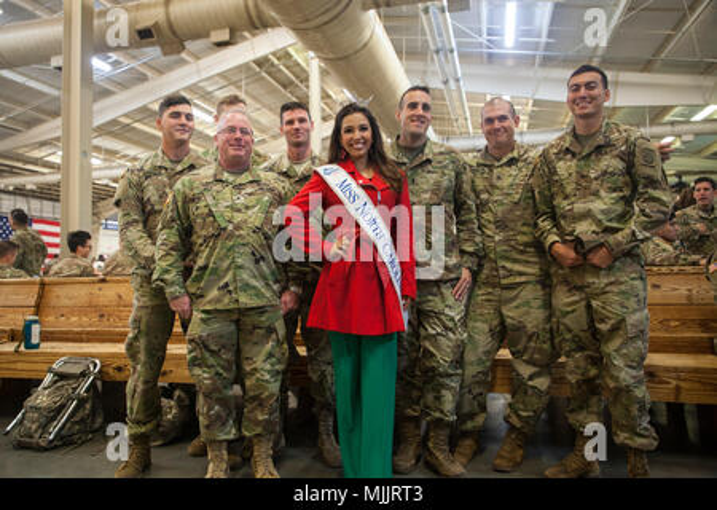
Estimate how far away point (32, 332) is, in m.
3.115
